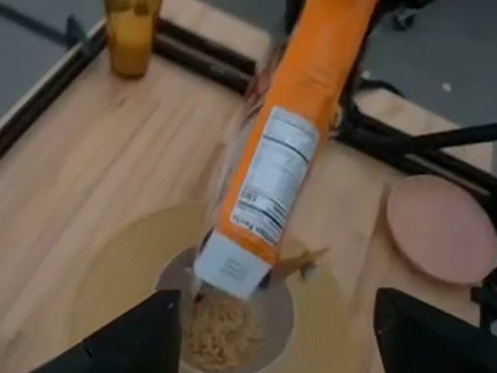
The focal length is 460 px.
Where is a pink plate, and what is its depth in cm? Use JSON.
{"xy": [442, 226], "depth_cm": 77.9}
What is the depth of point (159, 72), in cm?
78.4
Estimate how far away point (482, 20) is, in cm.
289.5
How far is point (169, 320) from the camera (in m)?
0.090
